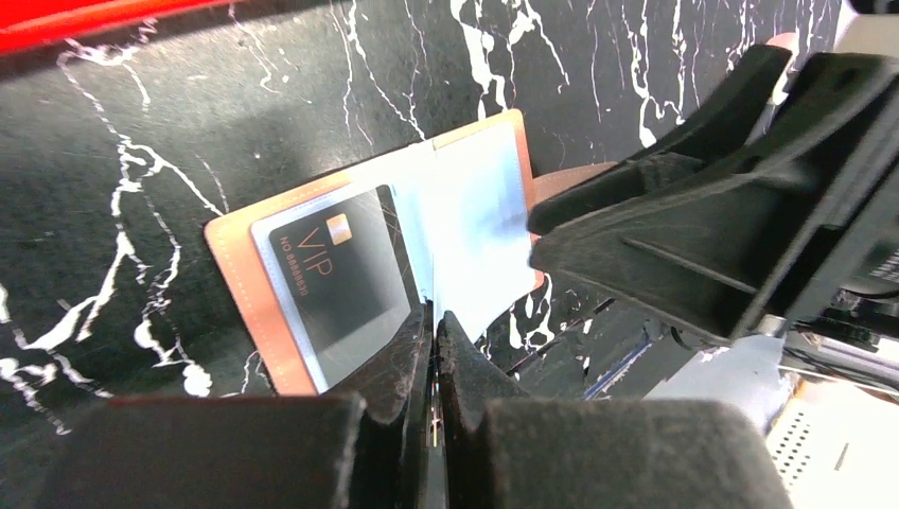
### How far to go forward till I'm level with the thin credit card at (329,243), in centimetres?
About 4.3 centimetres

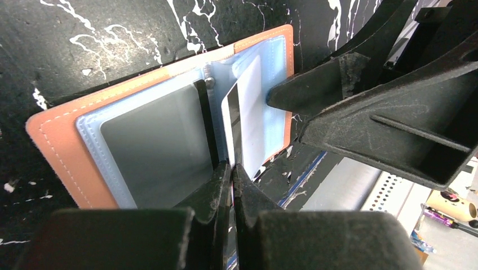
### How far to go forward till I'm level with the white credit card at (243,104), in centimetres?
About 2.4 centimetres

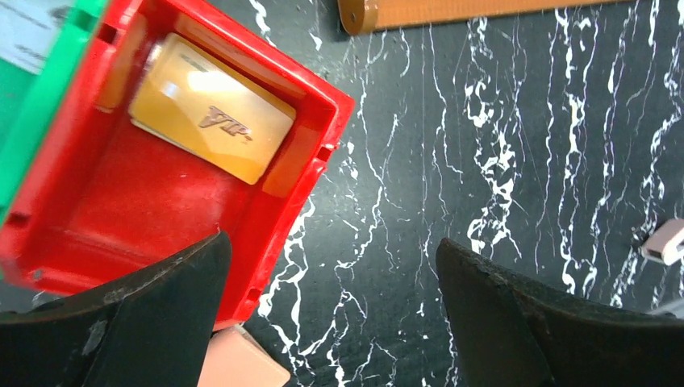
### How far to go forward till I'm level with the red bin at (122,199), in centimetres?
About 6.2 centimetres

